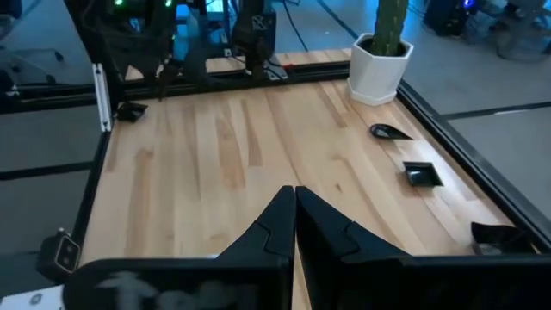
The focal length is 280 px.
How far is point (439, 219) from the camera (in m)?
0.496
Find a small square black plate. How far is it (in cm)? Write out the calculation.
Pixel: (422, 173)
Endpoints: (405, 174), (437, 174)
Apparent size = 437 − 405 = 32 px
Real size ≈ 6.3 cm
Distance = focal length × real size / apparent size = 280 × 6.3 / 32 = 55.1 cm
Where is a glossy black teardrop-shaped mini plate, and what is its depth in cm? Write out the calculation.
Pixel: (383, 132)
Endpoints: (370, 129), (405, 133)
Apparent size = √((405 − 370)² + (133 − 129)²) = 35 px
Real size ≈ 7.8 cm
Distance = focal length × real size / apparent size = 280 × 7.8 / 35 = 62.4 cm
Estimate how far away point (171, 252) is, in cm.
43.7
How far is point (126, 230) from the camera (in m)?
0.462
